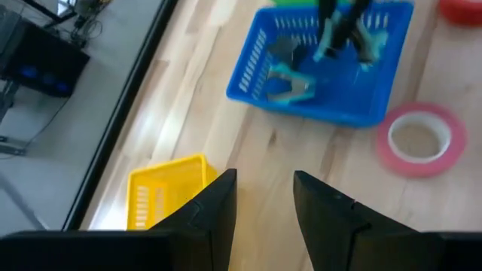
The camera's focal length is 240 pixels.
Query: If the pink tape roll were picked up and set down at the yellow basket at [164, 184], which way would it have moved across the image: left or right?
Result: left
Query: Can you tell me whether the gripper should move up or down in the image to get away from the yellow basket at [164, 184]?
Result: up
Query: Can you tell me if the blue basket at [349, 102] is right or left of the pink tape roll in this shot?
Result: left
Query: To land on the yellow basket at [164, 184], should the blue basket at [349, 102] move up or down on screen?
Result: down
